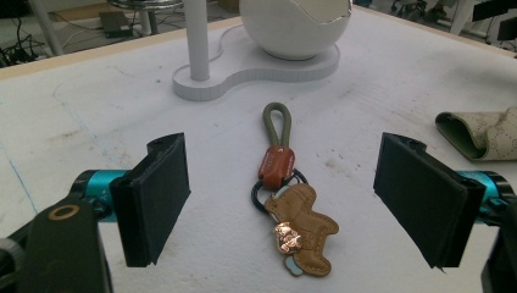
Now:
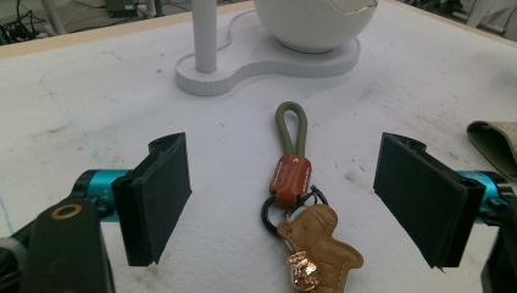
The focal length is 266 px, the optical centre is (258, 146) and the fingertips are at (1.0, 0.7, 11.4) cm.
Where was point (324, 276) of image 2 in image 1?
[305, 241]
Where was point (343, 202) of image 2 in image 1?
[323, 184]
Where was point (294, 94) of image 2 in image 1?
[280, 96]
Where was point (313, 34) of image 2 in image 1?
[295, 43]
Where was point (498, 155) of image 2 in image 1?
[462, 142]
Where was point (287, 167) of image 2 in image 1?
[273, 156]
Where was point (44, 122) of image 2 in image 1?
[58, 128]
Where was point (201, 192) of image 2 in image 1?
[199, 181]
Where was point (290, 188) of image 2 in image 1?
[275, 173]
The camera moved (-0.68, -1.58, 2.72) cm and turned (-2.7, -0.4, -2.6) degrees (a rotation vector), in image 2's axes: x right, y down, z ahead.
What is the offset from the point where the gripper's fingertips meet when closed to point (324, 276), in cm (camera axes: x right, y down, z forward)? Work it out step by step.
Match in image 1: (305, 241)
Lens distortion: small
With the camera's turn undone = (305, 241) rotated by (2.7, 0.4, 2.6) degrees = (302, 229)
Shift in y = 229 − 276 = -47 px
Pixels from centre = 229 − 146 = 83 px
Depth = (focal length × move down − pixels from centre × move ahead) / shift = (266 × (-1.58) − 83 × 2.72) / (-47) = (-420.28 − 225.76) / (-47) = -646.04 / (-47) = 13.7 cm
Right of the camera = (x − centre x) × depth / focal length = (324 − 258) × 13.7 / 266 = 3.4 cm
Down from the camera = (y − centre y) × depth / focal length = (276 − 146) × 13.7 / 266 = 6.7 cm
From the fingertips = (right, down, depth) − fingertips = (3.4, 6.7, 13.7) − (1.0, 0.7, 11.4) = (2.4, 6.0, 2.3) cm
Between the fingers? no
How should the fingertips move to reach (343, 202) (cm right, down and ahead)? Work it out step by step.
Match in image 1: (323, 184)
Lens distortion: small
With the camera's turn undone = (323, 184) rotated by (2.7, 0.4, 2.6) degrees = (323, 174)
Shift in y = 174 − 202 = -28 px
Pixels from centre = 174 − 146 = 28 px
Depth = (focal length × move down − pixels from centre × move ahead) / shift = (266 × (-1.58) − 28 × 2.72) / (-28) = (-420.28 − 76.16) / (-28) = -496.44 / (-28) = 17.7 cm
Right of the camera = (x − centre x) × depth / focal length = (343 − 258) × 17.7 / 266 = 5.7 cm
Down from the camera = (y − centre y) × depth / focal length = (202 − 146) × 17.7 / 266 = 3.7 cm
From the fingertips = (right, down, depth) − fingertips = (5.7, 3.7, 17.7) − (1.0, 0.7, 11.4) = (4.7, 3.0, 6.3) cm
Between the fingers? no
